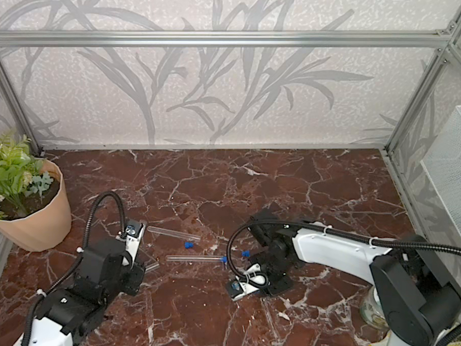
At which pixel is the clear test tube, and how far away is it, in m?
(179, 258), 0.972 m
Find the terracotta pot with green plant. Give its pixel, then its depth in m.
(24, 198), 0.953 m
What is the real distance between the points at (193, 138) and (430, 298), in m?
0.869
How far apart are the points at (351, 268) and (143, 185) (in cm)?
69.8
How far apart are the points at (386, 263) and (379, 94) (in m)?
0.783
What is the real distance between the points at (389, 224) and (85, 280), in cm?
84.4
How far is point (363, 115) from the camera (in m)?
1.185
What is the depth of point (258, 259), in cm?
85.7
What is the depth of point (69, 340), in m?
0.539
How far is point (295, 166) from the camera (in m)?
1.184
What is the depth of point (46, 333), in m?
0.529
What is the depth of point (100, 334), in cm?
85.4
